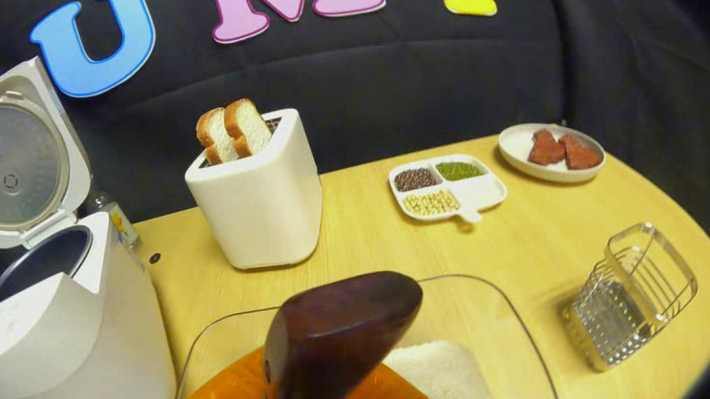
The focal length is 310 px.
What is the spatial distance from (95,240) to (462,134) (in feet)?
2.496

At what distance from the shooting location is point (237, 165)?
294mm

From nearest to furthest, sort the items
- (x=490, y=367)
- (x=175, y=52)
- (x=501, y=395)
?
(x=501, y=395), (x=490, y=367), (x=175, y=52)

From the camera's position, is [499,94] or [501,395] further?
[499,94]

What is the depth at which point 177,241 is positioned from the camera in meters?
0.463

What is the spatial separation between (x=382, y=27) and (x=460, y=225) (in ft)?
1.569

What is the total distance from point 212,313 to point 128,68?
55.4 centimetres

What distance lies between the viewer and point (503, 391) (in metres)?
0.178

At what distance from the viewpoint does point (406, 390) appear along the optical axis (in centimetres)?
8.9

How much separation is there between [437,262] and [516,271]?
93mm

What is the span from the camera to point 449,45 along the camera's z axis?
599 mm

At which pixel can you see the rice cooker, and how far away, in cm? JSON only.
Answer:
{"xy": [72, 345], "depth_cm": 11.0}

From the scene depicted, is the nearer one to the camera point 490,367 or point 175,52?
point 490,367

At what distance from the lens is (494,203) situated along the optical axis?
15.20 inches

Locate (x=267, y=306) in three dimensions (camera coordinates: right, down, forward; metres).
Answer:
(-0.093, 0.136, 0.311)

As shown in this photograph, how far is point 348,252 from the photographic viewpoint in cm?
37.4

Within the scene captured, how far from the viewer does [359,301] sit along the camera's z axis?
0.063m

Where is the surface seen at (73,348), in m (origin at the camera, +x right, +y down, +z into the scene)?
(-0.175, 0.111, 0.109)
